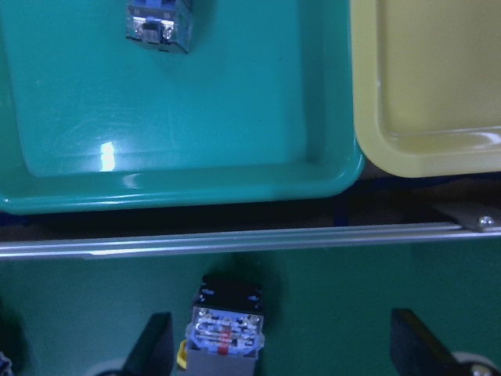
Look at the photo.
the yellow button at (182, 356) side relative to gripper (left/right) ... left
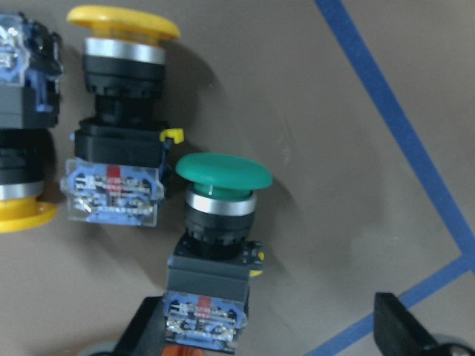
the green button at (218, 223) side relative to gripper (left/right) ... left
